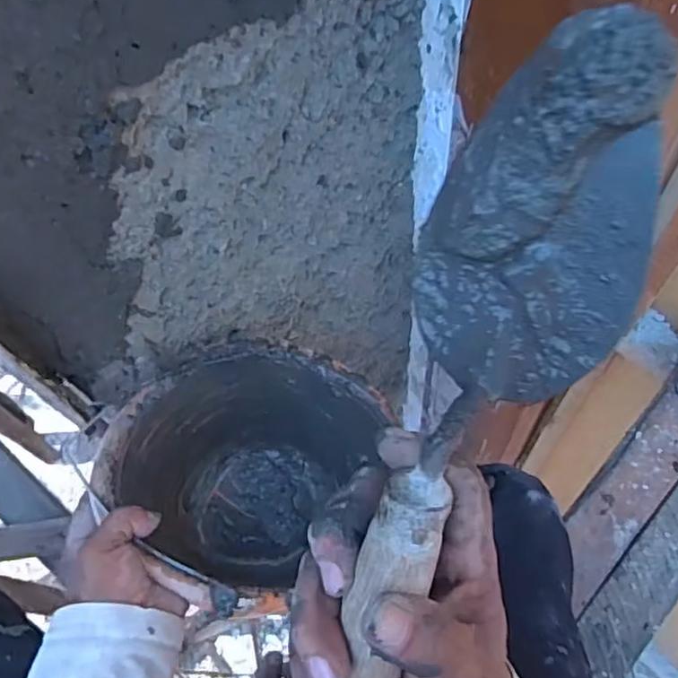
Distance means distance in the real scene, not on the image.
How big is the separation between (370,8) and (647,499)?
0.563 m

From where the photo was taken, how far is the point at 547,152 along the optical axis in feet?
0.697

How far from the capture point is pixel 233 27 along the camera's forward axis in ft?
1.463

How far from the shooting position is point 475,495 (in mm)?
246

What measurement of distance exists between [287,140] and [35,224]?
8.57 inches

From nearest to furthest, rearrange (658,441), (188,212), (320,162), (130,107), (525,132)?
1. (525,132)
2. (130,107)
3. (188,212)
4. (320,162)
5. (658,441)

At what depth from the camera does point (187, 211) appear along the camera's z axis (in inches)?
21.34

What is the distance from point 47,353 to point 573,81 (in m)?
0.456

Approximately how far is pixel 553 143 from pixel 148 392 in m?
0.454

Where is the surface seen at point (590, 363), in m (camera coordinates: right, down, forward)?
(0.103, 0.010, 0.245)

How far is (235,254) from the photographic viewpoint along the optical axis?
61.0 centimetres

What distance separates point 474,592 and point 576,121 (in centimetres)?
18.8

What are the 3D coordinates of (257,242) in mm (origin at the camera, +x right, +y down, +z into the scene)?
(-74, -90, 624)

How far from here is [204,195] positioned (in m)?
0.540

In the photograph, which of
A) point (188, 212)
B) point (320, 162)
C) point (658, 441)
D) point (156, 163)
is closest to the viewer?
point (156, 163)

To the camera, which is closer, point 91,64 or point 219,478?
point 91,64

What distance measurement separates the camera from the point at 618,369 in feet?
3.191

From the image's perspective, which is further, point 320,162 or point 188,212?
point 320,162

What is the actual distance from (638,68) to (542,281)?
8.2 cm

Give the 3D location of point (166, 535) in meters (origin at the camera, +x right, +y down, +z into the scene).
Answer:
(-0.167, 0.197, 0.636)

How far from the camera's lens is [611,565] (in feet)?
2.078

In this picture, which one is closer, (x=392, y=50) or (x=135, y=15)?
(x=135, y=15)

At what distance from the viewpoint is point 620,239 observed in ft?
0.731
